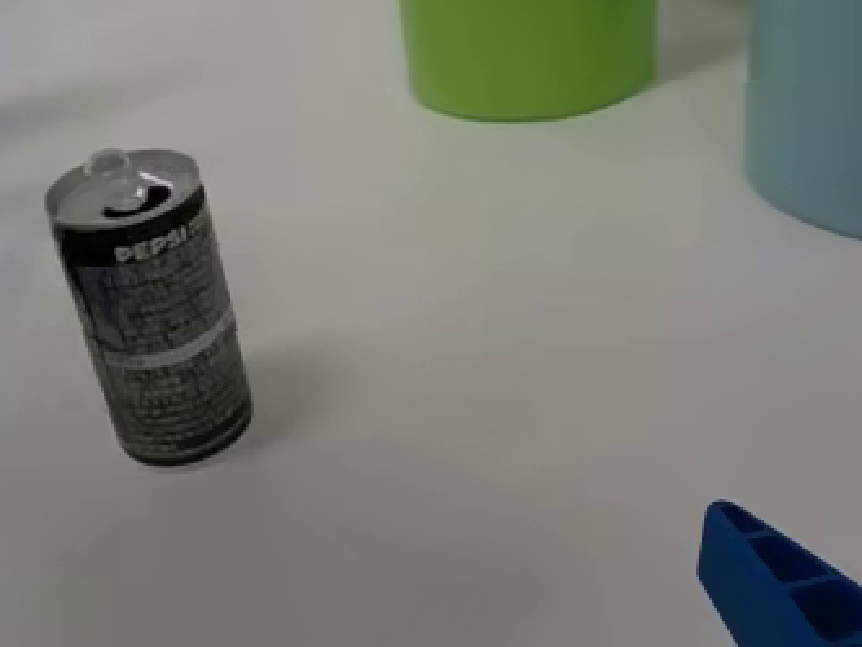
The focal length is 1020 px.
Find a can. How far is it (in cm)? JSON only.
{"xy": [141, 257], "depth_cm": 31.8}
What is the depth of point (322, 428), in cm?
37.2
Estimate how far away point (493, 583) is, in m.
0.301
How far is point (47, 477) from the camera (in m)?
0.368
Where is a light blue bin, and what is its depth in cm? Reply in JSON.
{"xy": [847, 97], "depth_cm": 40.3}
